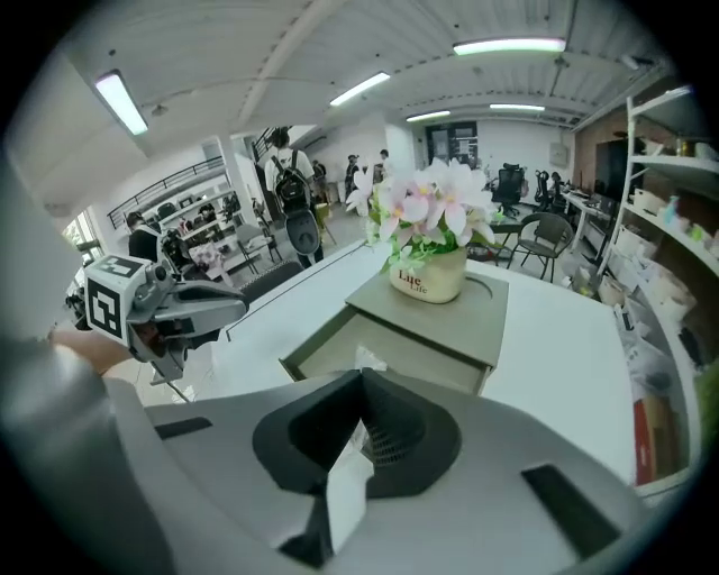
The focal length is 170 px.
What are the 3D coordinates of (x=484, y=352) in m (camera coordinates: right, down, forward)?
(0.147, 0.077, 0.169)

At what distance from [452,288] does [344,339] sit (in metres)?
0.187

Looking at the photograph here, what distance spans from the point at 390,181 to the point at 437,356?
23.6 cm

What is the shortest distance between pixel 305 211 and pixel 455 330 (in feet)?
5.838

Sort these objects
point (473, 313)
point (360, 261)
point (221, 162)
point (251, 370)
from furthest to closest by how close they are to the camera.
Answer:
1. point (221, 162)
2. point (360, 261)
3. point (251, 370)
4. point (473, 313)

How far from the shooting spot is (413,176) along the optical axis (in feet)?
0.495

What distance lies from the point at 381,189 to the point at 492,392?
294 mm

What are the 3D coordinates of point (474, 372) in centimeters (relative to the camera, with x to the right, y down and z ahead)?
(15.1, 11.3, 18.8)

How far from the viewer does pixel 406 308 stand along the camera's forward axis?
0.252 meters

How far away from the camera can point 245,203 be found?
2.745 meters

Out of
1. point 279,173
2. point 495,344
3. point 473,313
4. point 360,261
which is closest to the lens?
point 495,344

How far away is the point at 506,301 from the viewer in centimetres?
21.9

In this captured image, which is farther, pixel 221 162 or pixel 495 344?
pixel 221 162

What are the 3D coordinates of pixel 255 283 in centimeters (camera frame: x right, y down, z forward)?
(-32.4, -1.2, 47.5)

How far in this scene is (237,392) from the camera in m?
0.219

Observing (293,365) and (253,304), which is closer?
(293,365)

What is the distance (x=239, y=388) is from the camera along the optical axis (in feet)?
0.742

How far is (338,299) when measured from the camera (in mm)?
381

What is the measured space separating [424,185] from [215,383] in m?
0.441

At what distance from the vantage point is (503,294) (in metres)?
0.230

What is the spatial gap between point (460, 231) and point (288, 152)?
6.666ft

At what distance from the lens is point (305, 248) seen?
5.769 ft

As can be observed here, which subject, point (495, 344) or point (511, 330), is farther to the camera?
point (511, 330)
